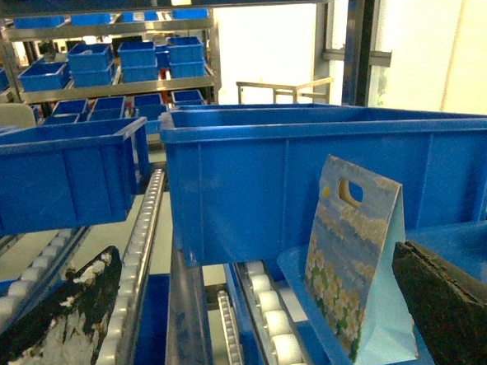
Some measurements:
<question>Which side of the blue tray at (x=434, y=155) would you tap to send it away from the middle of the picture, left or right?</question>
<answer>left</answer>
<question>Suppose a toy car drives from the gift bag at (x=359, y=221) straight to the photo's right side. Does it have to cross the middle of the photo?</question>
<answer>no</answer>
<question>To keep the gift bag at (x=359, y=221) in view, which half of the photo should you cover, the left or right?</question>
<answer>left</answer>
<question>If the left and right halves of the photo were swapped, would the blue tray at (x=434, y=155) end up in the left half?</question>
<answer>yes</answer>
